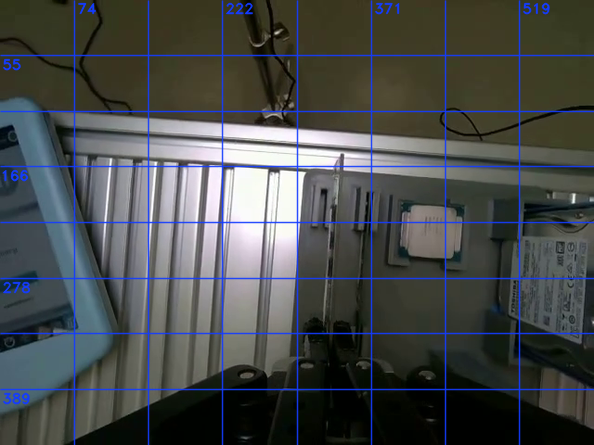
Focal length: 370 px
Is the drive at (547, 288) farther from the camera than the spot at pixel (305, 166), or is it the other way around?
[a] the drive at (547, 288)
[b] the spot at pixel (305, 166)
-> [b] the spot at pixel (305, 166)
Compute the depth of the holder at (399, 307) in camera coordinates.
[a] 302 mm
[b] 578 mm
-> [a] 302 mm
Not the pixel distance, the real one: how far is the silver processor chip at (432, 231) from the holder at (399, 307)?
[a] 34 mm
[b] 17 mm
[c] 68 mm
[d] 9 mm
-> [c] 68 mm
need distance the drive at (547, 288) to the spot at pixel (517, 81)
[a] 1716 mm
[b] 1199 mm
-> [b] 1199 mm
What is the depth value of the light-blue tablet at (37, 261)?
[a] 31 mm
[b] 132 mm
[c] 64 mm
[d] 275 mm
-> [d] 275 mm
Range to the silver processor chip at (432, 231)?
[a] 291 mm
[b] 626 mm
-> [a] 291 mm
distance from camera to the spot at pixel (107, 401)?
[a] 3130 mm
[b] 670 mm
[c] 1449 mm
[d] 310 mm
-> [d] 310 mm
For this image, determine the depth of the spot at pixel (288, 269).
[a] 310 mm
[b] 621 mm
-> [a] 310 mm
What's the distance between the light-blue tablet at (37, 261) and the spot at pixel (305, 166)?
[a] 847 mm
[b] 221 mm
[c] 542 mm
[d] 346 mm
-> [b] 221 mm
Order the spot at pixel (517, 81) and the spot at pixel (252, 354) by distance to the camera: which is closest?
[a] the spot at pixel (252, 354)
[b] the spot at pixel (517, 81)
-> [a] the spot at pixel (252, 354)
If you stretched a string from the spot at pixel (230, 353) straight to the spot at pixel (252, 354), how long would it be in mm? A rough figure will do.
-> 18 mm.
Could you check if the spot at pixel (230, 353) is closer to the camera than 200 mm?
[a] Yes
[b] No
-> [b] No
